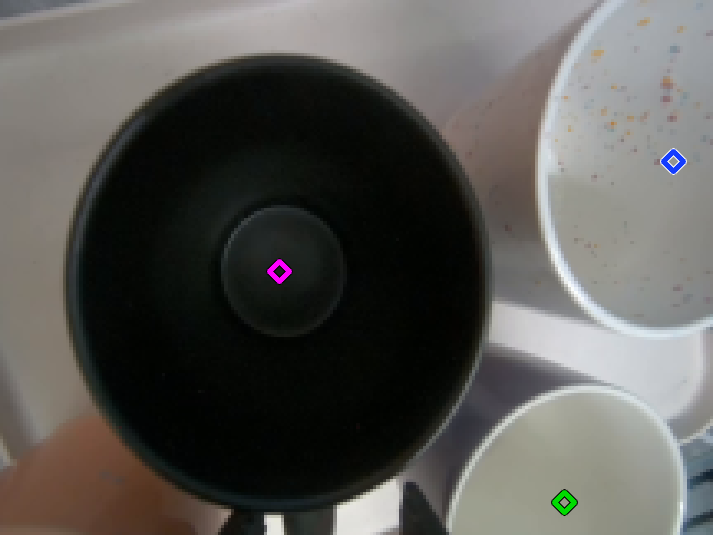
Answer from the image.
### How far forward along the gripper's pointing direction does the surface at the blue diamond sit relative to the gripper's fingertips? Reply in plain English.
About 7.2 centimeters, forward only.

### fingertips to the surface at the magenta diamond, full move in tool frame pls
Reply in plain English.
Head 2.3 centimeters left, 2.9 centimeters up and 8.9 centimeters forward.

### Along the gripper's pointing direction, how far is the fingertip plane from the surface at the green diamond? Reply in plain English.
3.8 centimeters in the pointing direction.

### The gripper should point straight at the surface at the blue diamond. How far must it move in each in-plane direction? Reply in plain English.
The move is 12.6 centimeters right and 7.4 centimeters up.

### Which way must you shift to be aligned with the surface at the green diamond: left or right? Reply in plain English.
I'd say right.

